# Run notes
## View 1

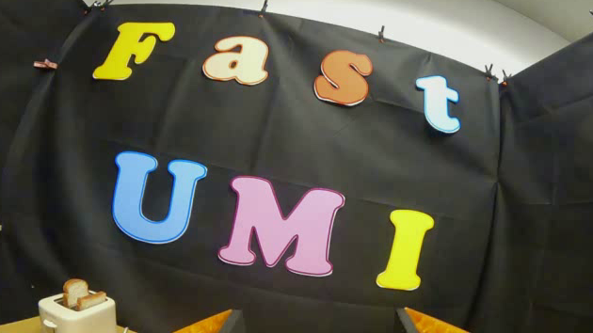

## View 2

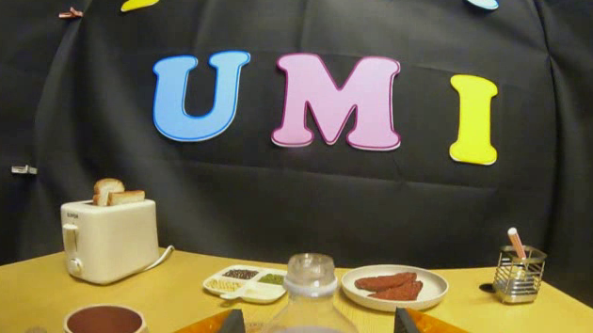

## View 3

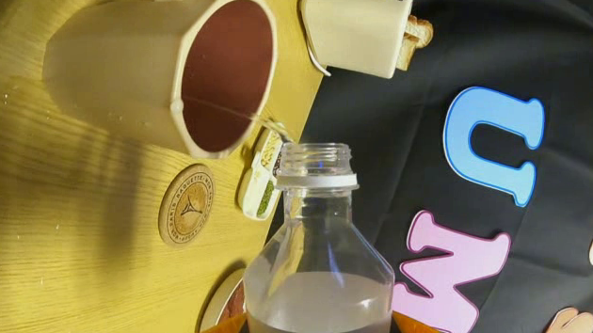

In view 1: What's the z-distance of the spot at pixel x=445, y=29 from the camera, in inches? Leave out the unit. 58.1
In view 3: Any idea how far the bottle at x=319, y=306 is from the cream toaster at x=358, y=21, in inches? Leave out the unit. 17.3
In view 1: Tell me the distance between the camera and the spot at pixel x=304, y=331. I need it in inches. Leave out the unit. 31.4
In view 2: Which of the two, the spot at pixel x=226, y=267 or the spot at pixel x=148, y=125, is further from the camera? spot at pixel x=148, y=125
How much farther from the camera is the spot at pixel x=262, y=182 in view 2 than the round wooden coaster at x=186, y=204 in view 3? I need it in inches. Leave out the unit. 21.7
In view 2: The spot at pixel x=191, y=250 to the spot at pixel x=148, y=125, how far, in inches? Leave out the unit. 18.0
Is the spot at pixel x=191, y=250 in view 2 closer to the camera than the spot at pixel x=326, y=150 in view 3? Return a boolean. False
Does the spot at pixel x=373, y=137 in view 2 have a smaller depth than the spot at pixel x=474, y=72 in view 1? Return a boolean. True
